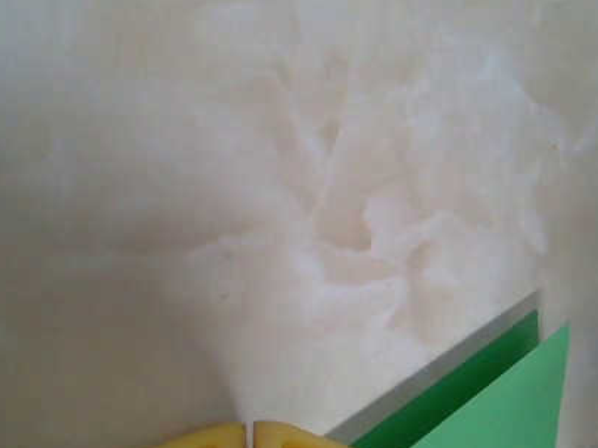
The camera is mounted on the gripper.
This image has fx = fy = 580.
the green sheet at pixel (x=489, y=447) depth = 5.8 in
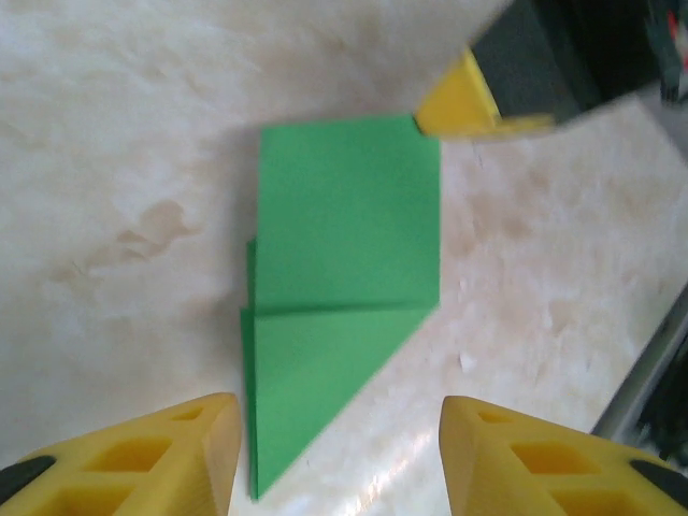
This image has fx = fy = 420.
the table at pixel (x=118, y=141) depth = 9.7 in
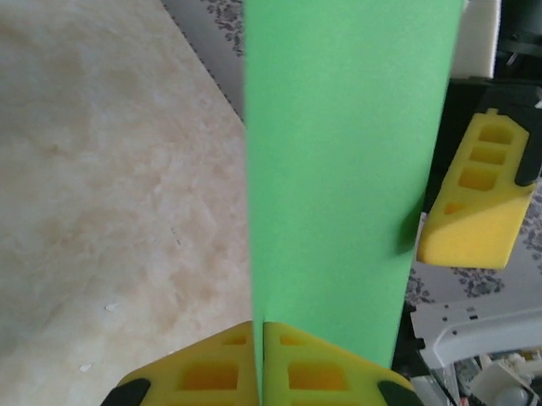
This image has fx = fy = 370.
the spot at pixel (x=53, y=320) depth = 10.4 in
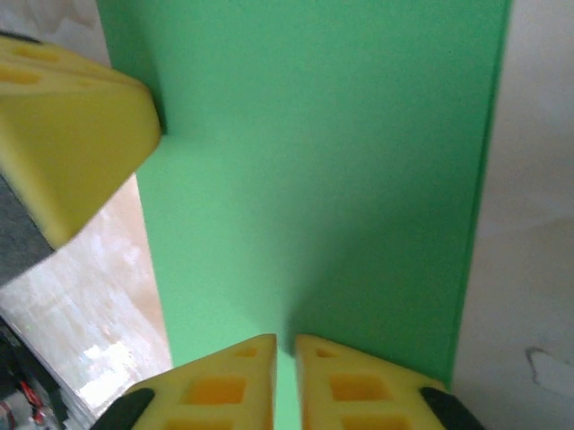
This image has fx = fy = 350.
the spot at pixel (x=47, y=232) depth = 2.9 in
